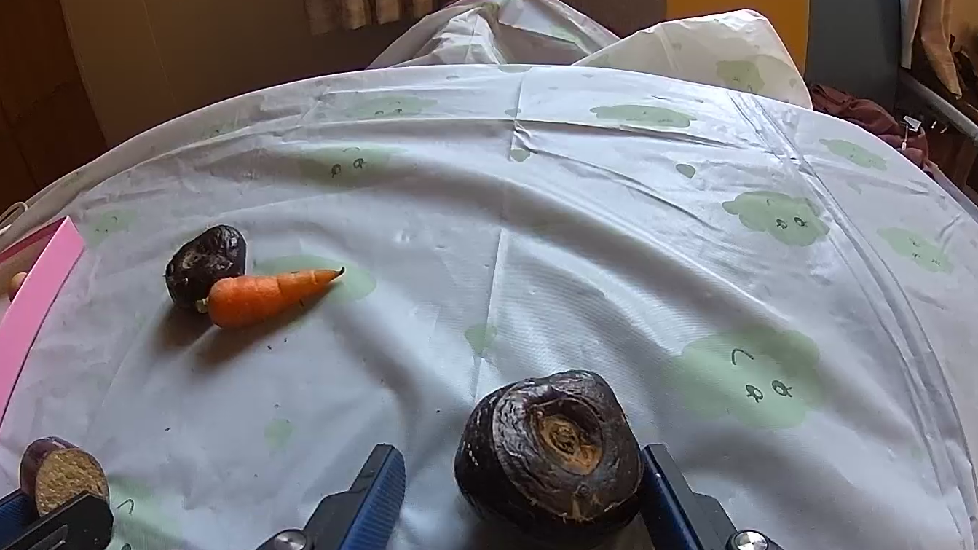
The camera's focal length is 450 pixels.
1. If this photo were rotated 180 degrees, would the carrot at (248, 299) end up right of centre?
Yes
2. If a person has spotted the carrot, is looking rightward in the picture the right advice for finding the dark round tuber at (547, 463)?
Yes
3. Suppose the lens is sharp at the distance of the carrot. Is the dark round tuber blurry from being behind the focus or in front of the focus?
In front of the focus
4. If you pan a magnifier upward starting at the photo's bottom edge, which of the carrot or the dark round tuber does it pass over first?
The dark round tuber
